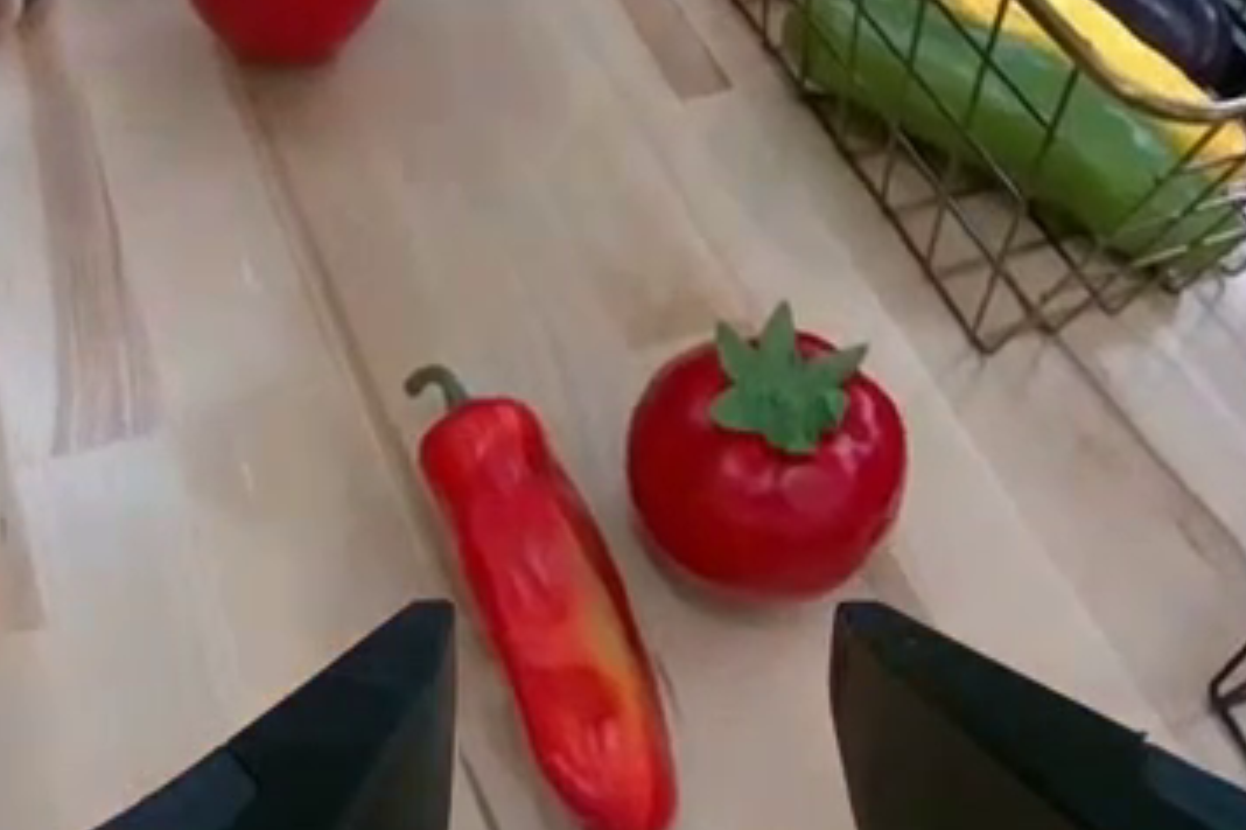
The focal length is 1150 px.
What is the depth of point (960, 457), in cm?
33.9
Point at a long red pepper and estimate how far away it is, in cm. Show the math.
Pixel: (544, 579)
Opposite edges: (491, 638), (621, 587)
Size in the image = √((621 − 491)² + (638 − 587)²) = 140 px
Physical size ≈ 3.4 cm
Distance from the camera = focal length × physical size / size in the image = 1150 × 3.4 / 140 = 27.9 cm
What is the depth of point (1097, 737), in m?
0.079
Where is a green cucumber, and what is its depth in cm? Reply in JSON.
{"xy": [1111, 180], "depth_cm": 35.9}
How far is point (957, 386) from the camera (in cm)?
35.2
